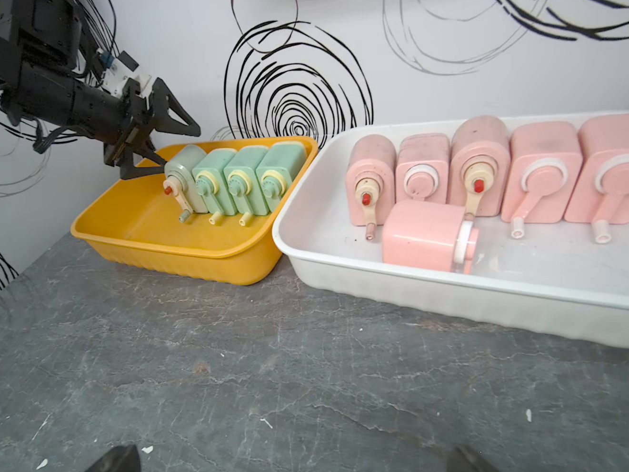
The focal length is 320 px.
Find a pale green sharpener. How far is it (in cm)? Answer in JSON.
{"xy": [283, 162], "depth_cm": 42.4}
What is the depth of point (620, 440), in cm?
21.5
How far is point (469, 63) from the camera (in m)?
0.460
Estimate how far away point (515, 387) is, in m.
0.252
